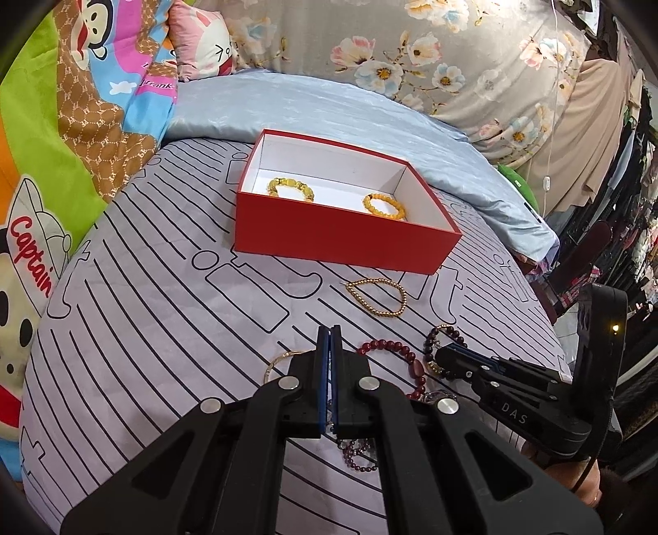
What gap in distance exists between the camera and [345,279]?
0.810 ft

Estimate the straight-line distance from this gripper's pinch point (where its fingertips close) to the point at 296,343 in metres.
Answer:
0.07

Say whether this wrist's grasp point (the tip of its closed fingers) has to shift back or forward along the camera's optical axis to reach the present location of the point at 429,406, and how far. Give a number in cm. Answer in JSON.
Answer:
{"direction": "back", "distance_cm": 6.3}

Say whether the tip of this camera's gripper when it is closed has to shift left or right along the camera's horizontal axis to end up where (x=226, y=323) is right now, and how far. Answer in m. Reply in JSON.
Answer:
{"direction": "left", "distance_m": 0.079}

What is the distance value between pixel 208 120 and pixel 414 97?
107.3 centimetres

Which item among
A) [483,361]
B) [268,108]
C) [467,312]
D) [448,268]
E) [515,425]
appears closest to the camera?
[515,425]

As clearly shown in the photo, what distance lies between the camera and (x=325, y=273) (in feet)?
0.80

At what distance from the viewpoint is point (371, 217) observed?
0.703 feet

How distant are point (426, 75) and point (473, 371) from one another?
1.27 m

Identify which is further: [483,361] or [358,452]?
[483,361]

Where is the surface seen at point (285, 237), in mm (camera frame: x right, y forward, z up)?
(-39, 223, 27)

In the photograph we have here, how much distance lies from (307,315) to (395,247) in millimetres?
109

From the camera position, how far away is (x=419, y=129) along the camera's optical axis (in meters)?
0.86

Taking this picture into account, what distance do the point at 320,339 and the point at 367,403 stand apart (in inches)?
1.61

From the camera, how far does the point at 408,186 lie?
1.180 ft

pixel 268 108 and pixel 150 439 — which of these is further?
pixel 268 108

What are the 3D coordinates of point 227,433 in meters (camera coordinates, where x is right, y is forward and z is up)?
(-0.031, 0.061, -0.051)

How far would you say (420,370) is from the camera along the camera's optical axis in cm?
19.5

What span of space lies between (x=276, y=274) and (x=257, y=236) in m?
0.04

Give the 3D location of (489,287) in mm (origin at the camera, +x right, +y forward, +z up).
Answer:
(229, 310, -28)

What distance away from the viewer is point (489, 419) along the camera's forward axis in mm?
175

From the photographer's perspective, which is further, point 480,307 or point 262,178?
point 262,178

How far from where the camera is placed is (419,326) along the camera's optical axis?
23.3 centimetres

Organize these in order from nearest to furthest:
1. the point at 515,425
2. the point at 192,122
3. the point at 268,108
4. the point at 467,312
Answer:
1. the point at 515,425
2. the point at 467,312
3. the point at 192,122
4. the point at 268,108

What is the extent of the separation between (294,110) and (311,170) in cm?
27.1

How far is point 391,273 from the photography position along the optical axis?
0.887 ft

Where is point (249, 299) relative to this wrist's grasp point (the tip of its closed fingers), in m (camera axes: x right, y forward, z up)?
(-0.066, 0.069, 0.008)
